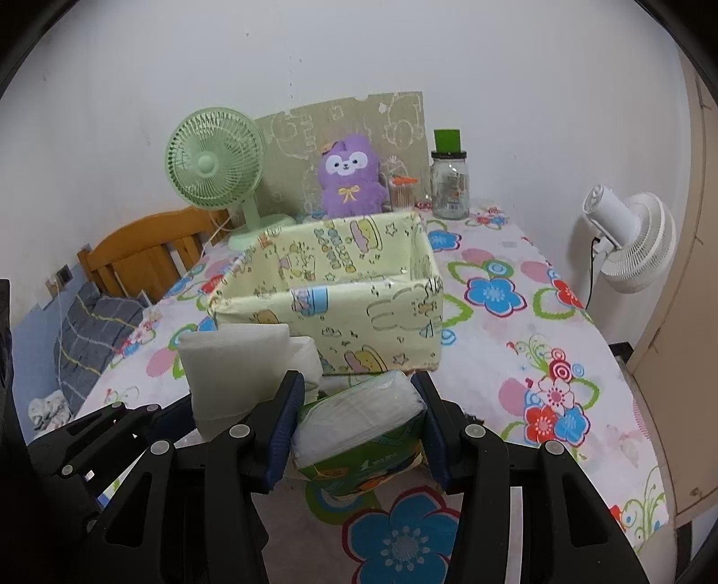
[INFO] nearer of the surface at [196, 300] and the box at [332, 288]: box at [332, 288]
[INFO] dist the green tissue pack at [359, 427] to the box at [332, 288] (centimetres): 12
[INFO] the green tissue pack at [359, 427] depth estimate (centimetres): 9
[INFO] the surface at [137, 297] distance from lens (centimetres): 86
